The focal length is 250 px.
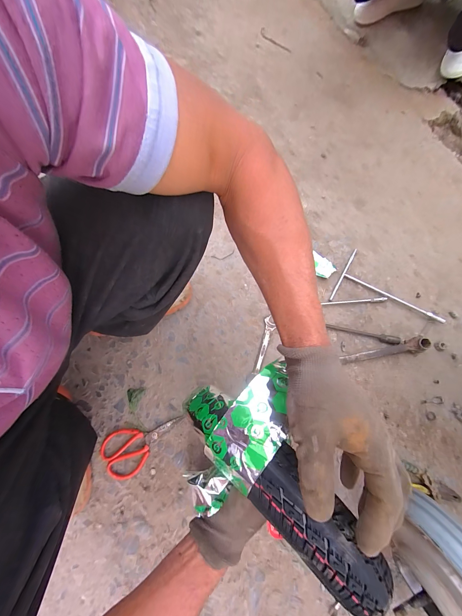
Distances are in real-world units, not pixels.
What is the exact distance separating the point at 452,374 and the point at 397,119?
0.864 meters

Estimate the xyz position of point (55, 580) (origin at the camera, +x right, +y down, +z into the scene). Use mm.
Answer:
(-366, 572, 456)

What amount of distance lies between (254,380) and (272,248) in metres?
0.154

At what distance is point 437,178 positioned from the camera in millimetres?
864

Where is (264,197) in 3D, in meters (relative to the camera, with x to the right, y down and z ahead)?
(0.032, -0.104, 0.249)

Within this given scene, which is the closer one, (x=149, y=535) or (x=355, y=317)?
(x=149, y=535)

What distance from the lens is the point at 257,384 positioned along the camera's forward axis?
11.42 inches

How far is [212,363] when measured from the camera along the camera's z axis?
0.619 m

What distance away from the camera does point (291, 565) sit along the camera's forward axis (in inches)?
18.90

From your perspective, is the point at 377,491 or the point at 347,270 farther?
the point at 347,270

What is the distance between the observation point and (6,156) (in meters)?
0.147

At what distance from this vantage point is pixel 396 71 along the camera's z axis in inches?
36.95

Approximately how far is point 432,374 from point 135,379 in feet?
2.472

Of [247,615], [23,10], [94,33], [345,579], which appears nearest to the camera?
[23,10]

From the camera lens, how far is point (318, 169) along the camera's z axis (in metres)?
0.868

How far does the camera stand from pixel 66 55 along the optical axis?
14.8cm

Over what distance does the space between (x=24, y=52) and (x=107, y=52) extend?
0.149 feet

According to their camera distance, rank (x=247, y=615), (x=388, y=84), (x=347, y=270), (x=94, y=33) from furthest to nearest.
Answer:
(x=388, y=84) → (x=347, y=270) → (x=247, y=615) → (x=94, y=33)

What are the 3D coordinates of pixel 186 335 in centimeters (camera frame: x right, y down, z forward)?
(-11.8, 8.0, 64.1)

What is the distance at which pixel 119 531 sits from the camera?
1.588 ft

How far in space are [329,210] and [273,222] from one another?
2.124 feet

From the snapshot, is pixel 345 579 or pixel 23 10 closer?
pixel 23 10

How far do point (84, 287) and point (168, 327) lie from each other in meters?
0.344
